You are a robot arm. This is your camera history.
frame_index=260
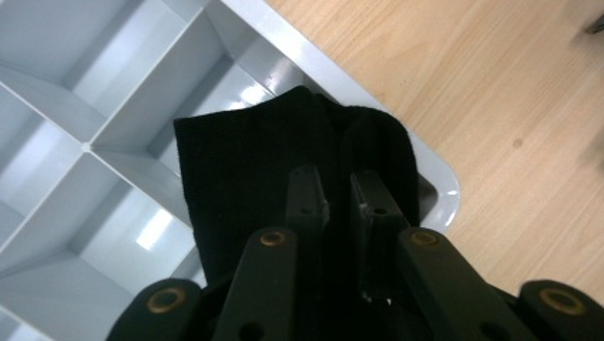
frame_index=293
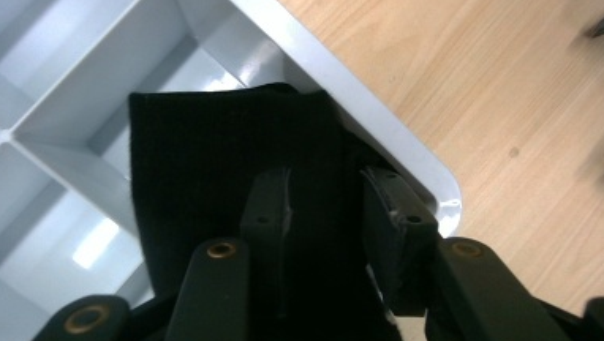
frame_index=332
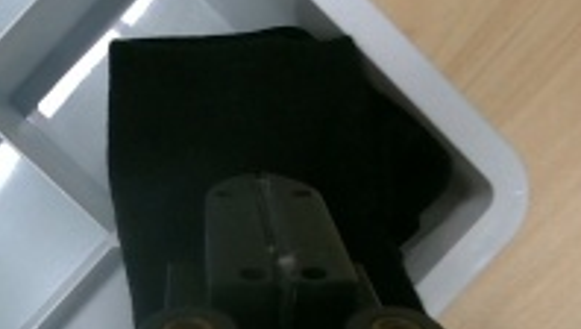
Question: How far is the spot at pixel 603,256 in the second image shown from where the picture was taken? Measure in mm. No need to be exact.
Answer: The spot at pixel 603,256 in the second image shown appears at a camera distance of 213 mm.

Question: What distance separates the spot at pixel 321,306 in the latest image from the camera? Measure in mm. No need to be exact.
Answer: Along the camera's viewing axis, the spot at pixel 321,306 in the latest image is 79 mm out.

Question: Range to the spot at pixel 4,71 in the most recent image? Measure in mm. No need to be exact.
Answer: The estimated depth of the spot at pixel 4,71 in the most recent image from the camera is 179 mm.

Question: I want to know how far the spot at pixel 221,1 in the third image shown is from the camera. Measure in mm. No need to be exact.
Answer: The photo places the spot at pixel 221,1 in the third image shown at a depth of 205 mm.

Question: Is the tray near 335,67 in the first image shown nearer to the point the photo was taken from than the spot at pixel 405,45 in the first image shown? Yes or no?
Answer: Yes

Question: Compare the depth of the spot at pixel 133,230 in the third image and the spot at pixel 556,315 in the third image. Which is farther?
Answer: In terms of distance to the camera, between the spot at pixel 133,230 in the third image and the spot at pixel 556,315 in the third image the larger belongs to the spot at pixel 556,315 in the third image.

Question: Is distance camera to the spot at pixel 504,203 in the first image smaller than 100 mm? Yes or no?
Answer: No

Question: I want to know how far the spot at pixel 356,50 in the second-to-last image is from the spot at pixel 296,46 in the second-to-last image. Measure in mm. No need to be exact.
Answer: A straight line from the spot at pixel 356,50 in the second-to-last image to the spot at pixel 296,46 in the second-to-last image would be 97 mm long.

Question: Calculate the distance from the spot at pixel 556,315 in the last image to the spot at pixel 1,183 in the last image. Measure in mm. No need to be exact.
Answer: The estimated distance from the spot at pixel 1,183 in the last image to the spot at pixel 556,315 in the last image is 209 mm.

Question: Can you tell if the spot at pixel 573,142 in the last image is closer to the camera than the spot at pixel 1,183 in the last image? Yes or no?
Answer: No

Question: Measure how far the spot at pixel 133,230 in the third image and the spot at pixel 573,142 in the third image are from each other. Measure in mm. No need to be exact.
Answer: The real-world distance between the spot at pixel 133,230 in the third image and the spot at pixel 573,142 in the third image is approximately 179 mm.

